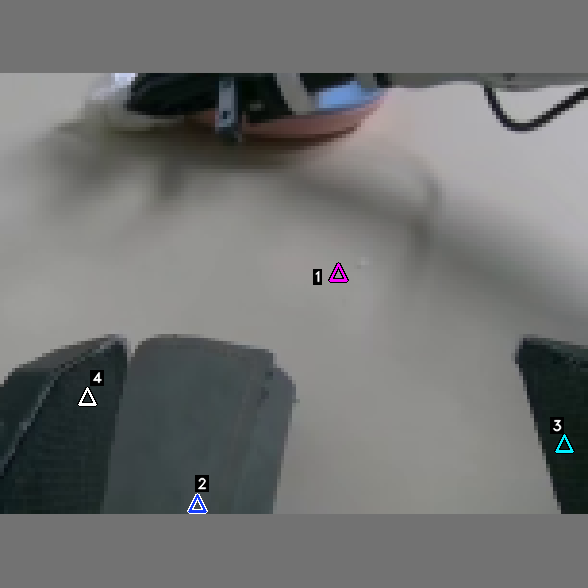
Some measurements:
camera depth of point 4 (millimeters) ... 82
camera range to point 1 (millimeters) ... 289
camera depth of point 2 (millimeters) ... 155
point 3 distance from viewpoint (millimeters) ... 89
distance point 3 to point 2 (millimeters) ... 102
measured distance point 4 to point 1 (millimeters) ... 215
